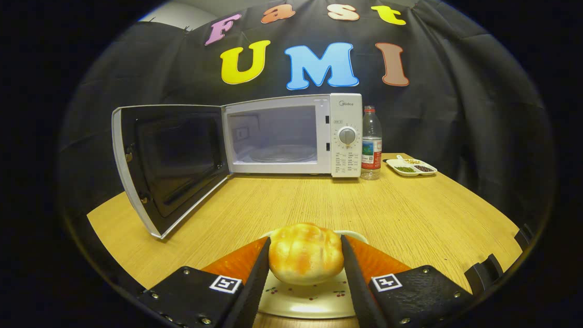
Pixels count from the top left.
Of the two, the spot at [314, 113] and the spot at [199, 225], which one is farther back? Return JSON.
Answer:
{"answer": "spot at [314, 113]"}
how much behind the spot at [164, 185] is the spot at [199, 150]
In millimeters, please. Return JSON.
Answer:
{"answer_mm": 130}
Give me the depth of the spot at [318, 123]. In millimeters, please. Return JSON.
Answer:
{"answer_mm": 414}
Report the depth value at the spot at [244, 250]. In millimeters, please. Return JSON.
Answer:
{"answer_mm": 112}
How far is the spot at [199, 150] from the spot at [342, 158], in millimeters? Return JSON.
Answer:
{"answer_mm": 357}
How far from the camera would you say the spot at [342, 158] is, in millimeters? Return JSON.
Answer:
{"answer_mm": 412}
